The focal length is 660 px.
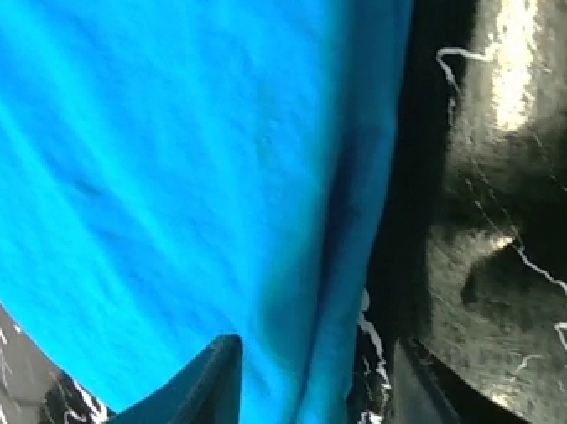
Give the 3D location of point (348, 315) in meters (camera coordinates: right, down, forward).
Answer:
(0.014, 0.023, 0.144)

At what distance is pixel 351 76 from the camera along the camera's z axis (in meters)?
0.115

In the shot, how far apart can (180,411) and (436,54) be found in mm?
83

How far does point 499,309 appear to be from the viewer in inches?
5.69

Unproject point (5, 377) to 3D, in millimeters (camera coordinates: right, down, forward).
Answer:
(-184, 110, 437)

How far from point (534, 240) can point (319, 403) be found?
0.062m

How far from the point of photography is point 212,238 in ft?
0.484

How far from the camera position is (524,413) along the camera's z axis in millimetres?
151

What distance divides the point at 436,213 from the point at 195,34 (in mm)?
64

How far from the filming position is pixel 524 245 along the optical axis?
13.4 cm

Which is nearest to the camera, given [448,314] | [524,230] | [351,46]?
[351,46]

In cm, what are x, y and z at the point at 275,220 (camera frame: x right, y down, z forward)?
(-0.1, 0.2, 13.1)

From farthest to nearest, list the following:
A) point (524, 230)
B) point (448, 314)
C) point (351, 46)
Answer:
point (448, 314)
point (524, 230)
point (351, 46)

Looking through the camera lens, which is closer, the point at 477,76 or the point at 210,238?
the point at 477,76

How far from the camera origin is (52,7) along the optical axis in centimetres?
15.8

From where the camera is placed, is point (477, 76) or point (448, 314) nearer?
point (477, 76)

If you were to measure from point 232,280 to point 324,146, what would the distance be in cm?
4.5

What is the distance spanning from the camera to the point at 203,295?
0.160 meters

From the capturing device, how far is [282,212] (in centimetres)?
12.9

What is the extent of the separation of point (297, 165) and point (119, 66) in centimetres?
5.1

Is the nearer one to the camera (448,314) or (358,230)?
(358,230)

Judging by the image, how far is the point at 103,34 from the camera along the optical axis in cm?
14.8

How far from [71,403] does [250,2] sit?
0.315m
